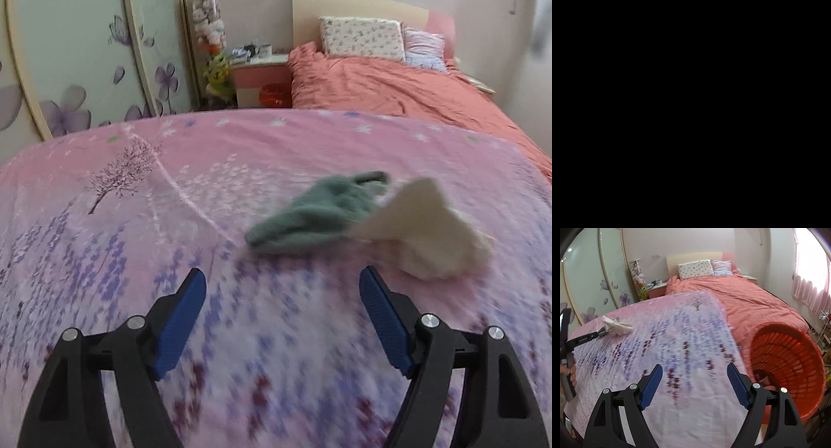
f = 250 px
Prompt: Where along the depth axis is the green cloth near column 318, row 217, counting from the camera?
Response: roughly 0.163 m

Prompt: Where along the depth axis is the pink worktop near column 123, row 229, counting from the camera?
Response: roughly 0.196 m

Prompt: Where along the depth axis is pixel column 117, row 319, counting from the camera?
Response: roughly 0.142 m

